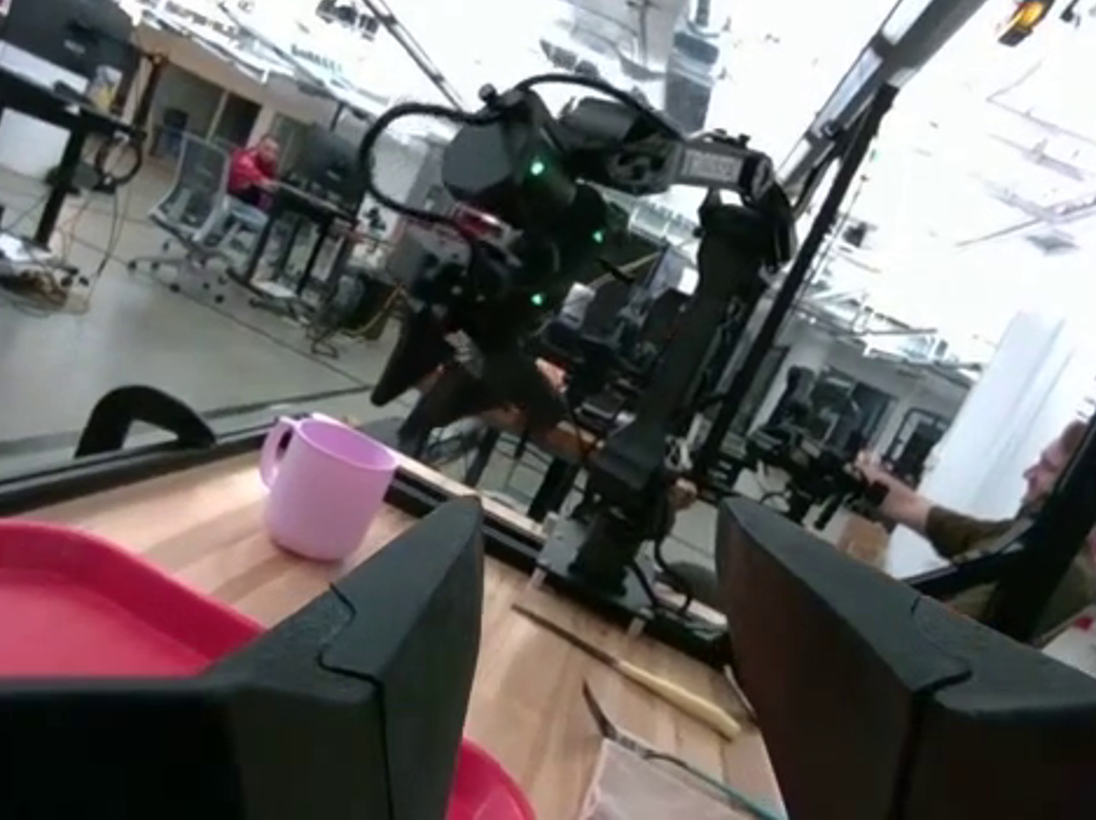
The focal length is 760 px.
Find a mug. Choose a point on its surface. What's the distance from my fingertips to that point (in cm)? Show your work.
Where the fingertips would meet: at (612, 538), depth ≈ 11.0 cm
Mug: at (328, 477), depth ≈ 58.1 cm
Forward = object depth - fingertip depth = 58.1 - 11.0 = 47.1 cm
Right of the fingertips ≈ -17.4 cm
Down from the fingertips ≈ 3.6 cm
Total distance = √(forward² + right² + down²) = √(47.1² + (-17.4)² + 3.6²) = 50.3 cm
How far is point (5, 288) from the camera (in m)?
3.733
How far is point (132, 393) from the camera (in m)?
0.644
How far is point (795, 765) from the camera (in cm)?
8.2
